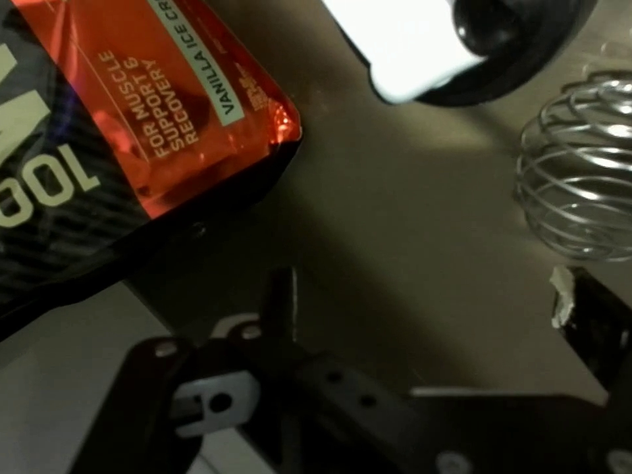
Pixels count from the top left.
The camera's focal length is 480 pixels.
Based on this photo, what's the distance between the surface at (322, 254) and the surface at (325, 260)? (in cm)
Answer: approx 0.5cm
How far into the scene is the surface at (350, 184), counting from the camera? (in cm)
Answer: Its depth is about 28.5cm.
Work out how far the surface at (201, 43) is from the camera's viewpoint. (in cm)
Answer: About 25.1cm from the camera.
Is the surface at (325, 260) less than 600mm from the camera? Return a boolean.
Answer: true
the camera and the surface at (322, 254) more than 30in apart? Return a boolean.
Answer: false
